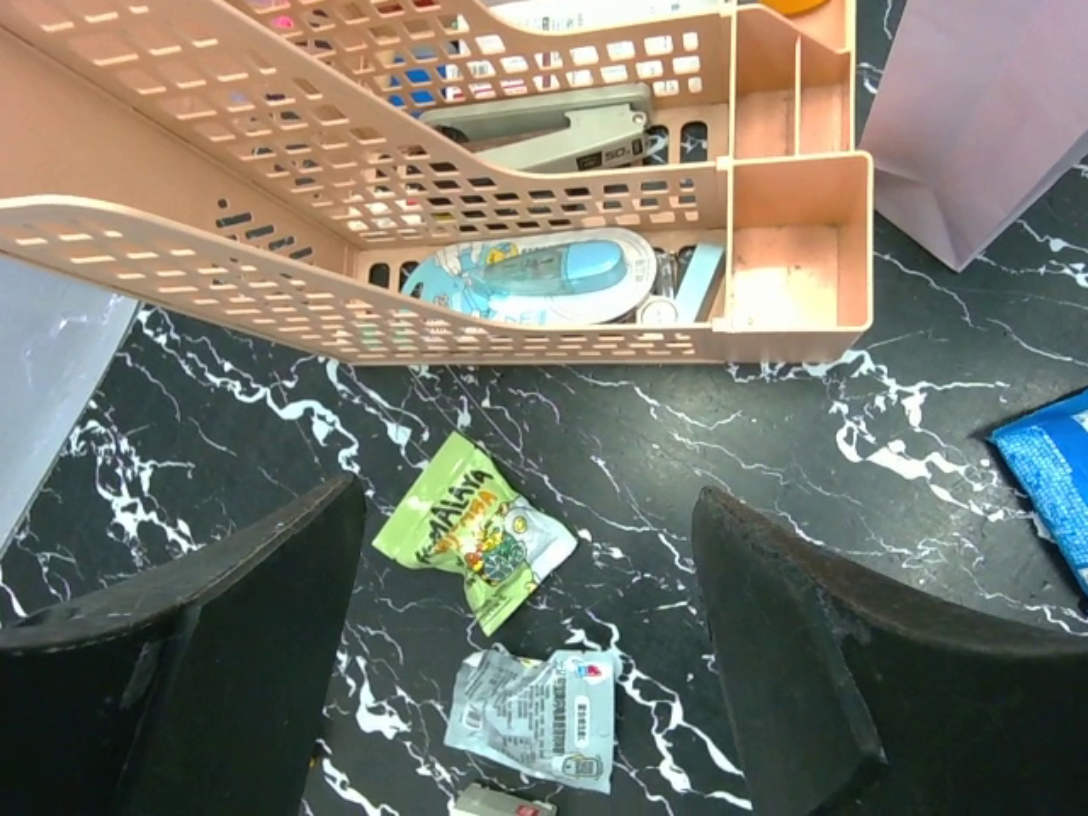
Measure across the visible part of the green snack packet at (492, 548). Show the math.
Real span ≈ 10.0 cm
Edge pixels: (412, 486), (538, 584)
Span in the image = sqrt((538 - 412)^2 + (584 - 486)^2) = 160 px
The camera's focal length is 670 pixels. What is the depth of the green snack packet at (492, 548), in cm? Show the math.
Depth = focal length * real span / span in the image = 670 * 10.0 / 160 = 41.9 cm
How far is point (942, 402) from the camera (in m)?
0.361
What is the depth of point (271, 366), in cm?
48.9
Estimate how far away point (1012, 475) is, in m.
0.348
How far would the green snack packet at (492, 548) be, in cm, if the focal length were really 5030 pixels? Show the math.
Depth = focal length * real span / span in the image = 5030 * 10.0 / 160 = 314.4 cm
